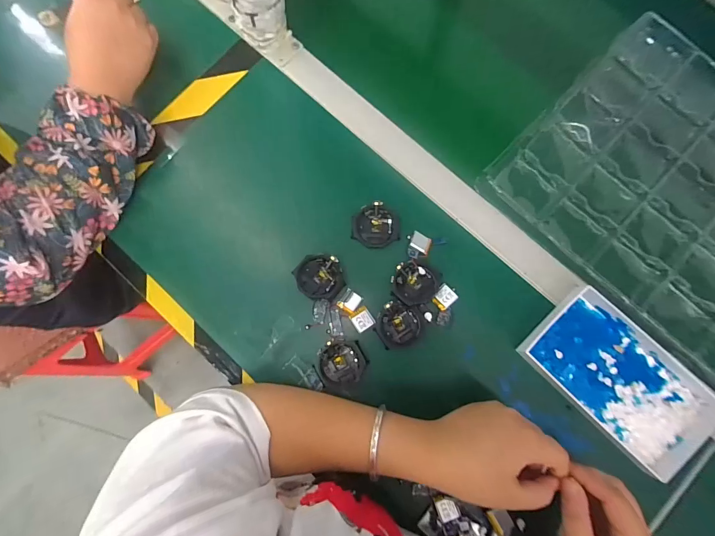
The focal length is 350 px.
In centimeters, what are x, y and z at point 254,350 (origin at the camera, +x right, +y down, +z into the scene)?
(-11.2, 9.0, 38.1)

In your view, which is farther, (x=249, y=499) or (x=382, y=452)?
(x=382, y=452)

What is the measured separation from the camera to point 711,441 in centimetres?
35.6

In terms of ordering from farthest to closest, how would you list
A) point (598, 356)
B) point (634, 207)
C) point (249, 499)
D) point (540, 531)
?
point (634, 207)
point (598, 356)
point (540, 531)
point (249, 499)

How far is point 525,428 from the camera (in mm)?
272

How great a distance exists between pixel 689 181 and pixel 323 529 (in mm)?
519

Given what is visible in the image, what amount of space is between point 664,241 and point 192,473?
0.52m

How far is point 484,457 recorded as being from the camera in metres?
0.26

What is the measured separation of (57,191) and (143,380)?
36.39 inches

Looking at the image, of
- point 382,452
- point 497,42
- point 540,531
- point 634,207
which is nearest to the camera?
point 382,452

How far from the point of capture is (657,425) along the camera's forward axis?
0.35 m

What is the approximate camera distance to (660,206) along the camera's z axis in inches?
15.69

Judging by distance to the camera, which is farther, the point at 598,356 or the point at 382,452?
the point at 598,356

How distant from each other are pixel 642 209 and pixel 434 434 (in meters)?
0.36

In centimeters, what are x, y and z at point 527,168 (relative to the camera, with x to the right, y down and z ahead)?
(19.9, -11.6, 41.6)

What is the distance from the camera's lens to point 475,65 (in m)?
0.72

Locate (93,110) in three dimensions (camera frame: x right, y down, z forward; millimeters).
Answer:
(-265, -157, 360)

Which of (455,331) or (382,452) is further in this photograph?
(455,331)

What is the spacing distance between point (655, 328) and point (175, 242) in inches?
21.05

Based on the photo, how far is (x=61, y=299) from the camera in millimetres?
567

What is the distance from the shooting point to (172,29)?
0.55 metres

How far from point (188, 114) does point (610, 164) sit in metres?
0.50

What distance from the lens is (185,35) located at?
1.849 feet
